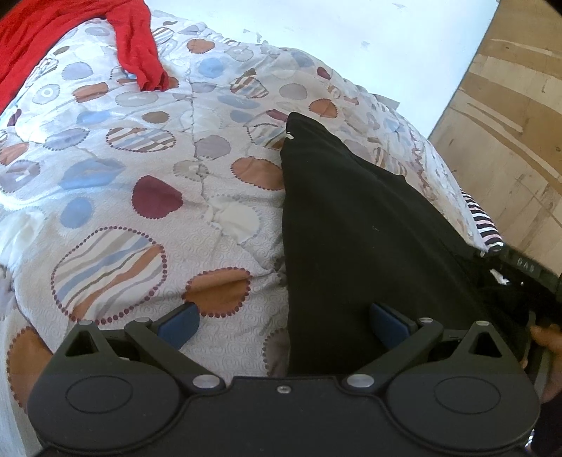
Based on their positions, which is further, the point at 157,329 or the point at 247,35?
the point at 247,35

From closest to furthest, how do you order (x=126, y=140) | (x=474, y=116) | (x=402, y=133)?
1. (x=126, y=140)
2. (x=402, y=133)
3. (x=474, y=116)

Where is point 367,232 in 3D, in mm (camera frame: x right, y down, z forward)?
(62, -8, 191)

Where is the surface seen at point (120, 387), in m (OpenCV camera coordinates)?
(-0.041, 0.036, 0.049)

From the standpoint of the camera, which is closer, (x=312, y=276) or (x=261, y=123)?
(x=312, y=276)

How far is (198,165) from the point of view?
0.252 meters

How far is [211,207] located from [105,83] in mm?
330

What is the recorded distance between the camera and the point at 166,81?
1.150 ft

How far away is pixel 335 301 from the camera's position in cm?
15.1

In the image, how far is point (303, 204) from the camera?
0.213 metres

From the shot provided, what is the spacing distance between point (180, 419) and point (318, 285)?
124 mm

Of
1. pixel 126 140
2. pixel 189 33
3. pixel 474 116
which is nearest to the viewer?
pixel 126 140

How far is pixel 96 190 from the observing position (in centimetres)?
18.1

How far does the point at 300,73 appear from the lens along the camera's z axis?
501 millimetres

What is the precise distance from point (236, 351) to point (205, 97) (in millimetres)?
393

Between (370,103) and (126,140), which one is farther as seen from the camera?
(370,103)

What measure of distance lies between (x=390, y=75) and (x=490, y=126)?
61.7 centimetres

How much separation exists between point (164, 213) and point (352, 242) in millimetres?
144

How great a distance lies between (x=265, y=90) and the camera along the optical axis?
0.461 metres

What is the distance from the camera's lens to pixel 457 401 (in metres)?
0.043

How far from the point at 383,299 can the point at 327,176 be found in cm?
13.0

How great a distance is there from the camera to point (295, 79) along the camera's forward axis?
0.491 meters

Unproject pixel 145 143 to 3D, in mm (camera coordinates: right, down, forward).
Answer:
(-154, -110, 247)
